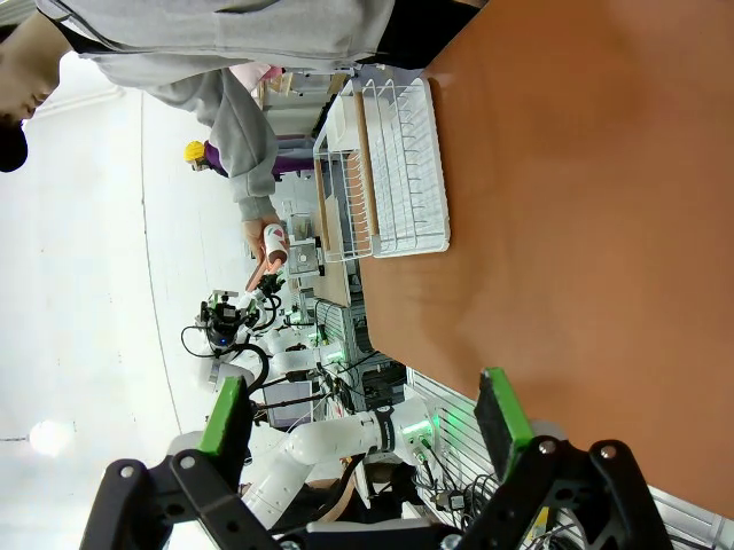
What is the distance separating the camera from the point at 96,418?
2.854 meters

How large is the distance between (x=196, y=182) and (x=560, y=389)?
327.9 centimetres

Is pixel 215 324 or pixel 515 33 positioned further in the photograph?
pixel 215 324

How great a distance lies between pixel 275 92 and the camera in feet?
8.407

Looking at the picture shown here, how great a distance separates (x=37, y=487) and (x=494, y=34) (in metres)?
4.504

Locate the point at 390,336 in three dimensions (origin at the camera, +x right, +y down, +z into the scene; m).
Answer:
(0.066, 0.156, 1.208)

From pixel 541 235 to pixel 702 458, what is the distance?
332 mm

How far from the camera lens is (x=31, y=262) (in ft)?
8.967

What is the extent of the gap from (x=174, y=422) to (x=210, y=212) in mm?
1754

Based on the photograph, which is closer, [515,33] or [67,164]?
[515,33]

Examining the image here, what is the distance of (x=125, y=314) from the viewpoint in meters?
2.968

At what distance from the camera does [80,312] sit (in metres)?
2.859

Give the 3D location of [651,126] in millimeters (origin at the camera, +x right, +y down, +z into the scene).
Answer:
(263, -145, 301)

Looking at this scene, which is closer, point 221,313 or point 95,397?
point 221,313

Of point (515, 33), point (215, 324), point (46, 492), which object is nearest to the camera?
point (515, 33)

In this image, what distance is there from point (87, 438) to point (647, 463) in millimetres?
3839

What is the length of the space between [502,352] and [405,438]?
0.519 metres

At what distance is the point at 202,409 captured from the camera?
3.110m

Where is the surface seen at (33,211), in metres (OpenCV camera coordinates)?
(-2.907, -0.625, 2.742)

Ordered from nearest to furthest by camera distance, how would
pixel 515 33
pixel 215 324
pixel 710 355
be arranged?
1. pixel 710 355
2. pixel 515 33
3. pixel 215 324

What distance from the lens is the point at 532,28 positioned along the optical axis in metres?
0.426

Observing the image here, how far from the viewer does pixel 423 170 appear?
2.685 ft

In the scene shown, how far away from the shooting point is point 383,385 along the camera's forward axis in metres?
2.399
